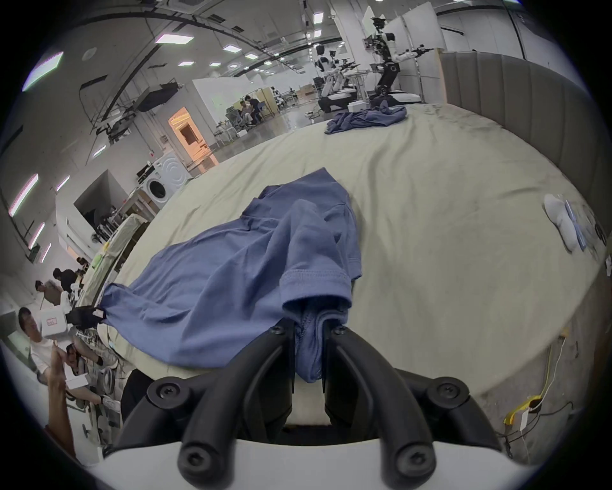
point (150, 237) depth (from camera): 67.4 cm
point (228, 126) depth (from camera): 518.3 cm
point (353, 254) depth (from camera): 22.7 cm
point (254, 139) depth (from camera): 387.8 cm
